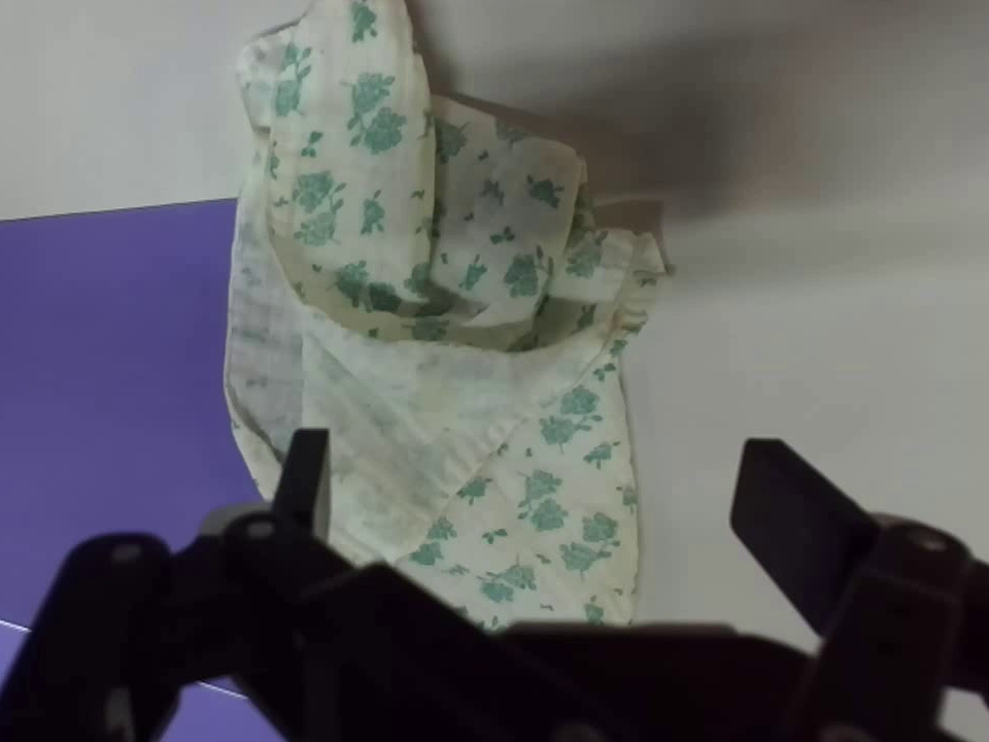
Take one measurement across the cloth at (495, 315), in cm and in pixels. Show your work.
True span: about 15.7 cm
Edges: (229, 304), (642, 322)
Apparent span = sqrt((642 - 229)^2 + (322 - 304)^2) = 413 px
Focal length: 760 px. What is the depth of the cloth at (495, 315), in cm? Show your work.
Distance from the camera = focal length * true span / apparent span = 760 * 15.7 / 413 = 28.9 cm
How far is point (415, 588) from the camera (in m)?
0.095
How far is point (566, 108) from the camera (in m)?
0.281
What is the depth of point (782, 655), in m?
0.093
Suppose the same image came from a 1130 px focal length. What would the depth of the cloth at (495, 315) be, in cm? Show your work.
Distance from the camera = focal length * true span / apparent span = 1130 * 15.7 / 413 = 43.0 cm
